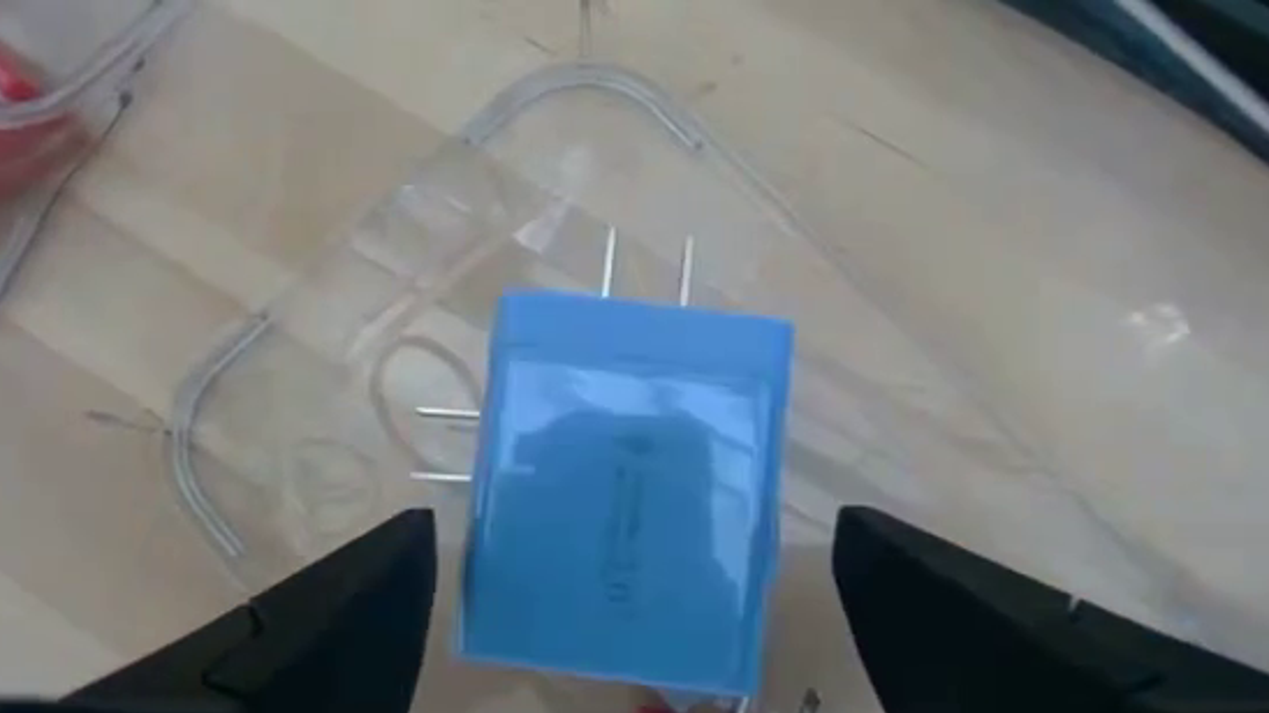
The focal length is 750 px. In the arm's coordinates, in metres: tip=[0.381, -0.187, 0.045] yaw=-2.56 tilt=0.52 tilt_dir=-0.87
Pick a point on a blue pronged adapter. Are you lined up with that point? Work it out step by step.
Blue pronged adapter: at (628, 515)
Where the gripper would land: (645, 539)
Offset right in the picture ≈ -0.003 m
Offset up in the picture ≈ 0.003 m
Picture right, in the arm's axes = (cos(yaw), sin(yaw)) = (cos(-2.56), sin(-2.56)) = (-0.836, -0.549)
Picture up, in the arm's axes = (-sin(yaw), cos(yaw)) = (0.549, -0.836)
Move = offset right * picture right + offset up * picture up = -0.003 * (-0.836, -0.549) + 0.003 * (0.549, -0.836) = (0.004, -0.001) m
New position = tip + move = (0.381, -0.187) + (0.004, -0.001) = (0.385, -0.188) m
Length of the move = sqrt(0.004^2 + (-0.001)^2) = 0.004 m
Lined up (within 0.02 m)? 0.004 < 0.02, so yes
